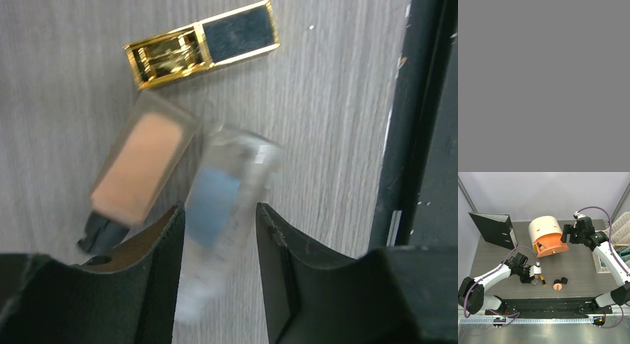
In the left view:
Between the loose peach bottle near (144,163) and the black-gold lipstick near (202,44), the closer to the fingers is the loose peach bottle.
